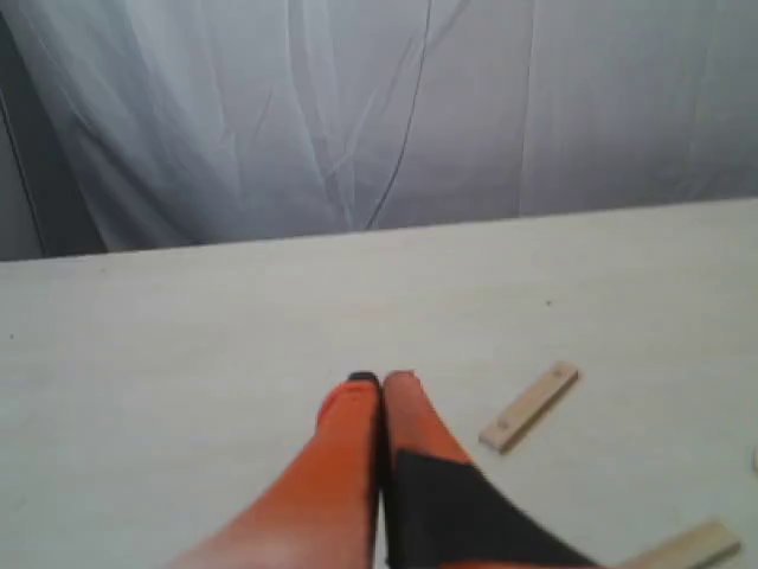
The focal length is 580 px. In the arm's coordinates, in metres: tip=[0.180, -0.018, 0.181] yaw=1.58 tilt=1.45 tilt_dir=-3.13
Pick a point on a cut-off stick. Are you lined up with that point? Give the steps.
Cut-off stick: at (687, 548)
Going straight down, the gripper lands: below the picture
Offset right in the picture ≈ 0.170 m
Offset up in the picture ≈ 0.120 m
Picture right, in the arm's axes = (cos(yaw), sin(yaw)) = (cos(1.58), sin(1.58)) = (-0.009, 1.000)
Picture up, in the arm's axes = (-sin(yaw), cos(yaw)) = (-1.000, -0.009)
Move = offset right × picture right + offset up × picture up = 0.170 × (-0.009, 1.000) + 0.120 × (-1.000, -0.009) = (-0.122, 0.169) m
New position = tip + move = (0.180, -0.018) + (-0.122, 0.169) = (0.058, 0.151) m
Length of the move = √((-0.122)² + 0.169²) = 0.208 m
Lined up (within 0.02 m)? 0.208 ≥ 0.02, so no
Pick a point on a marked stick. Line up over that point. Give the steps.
Marked stick: at (528, 407)
Going straight down, the gripper lands: below the picture
Offset right in the picture ≈ 0.109 m
Offset up in the picture ≈ 0.233 m
Picture right, in the arm's axes = (cos(yaw), sin(yaw)) = (cos(1.58), sin(1.58)) = (-0.009, 1.000)
Picture up, in the arm's axes = (-sin(yaw), cos(yaw)) = (-1.000, -0.009)
Move = offset right × picture right + offset up × picture up = 0.109 × (-0.009, 1.000) + 0.233 × (-1.000, -0.009) = (-0.234, 0.107) m
New position = tip + move = (0.180, -0.018) + (-0.234, 0.107) = (-0.054, 0.089) m
Length of the move = √((-0.234)² + 0.107²) = 0.257 m
Lined up before moving (within 0.02 m)? 0.257 ≥ 0.02, so no
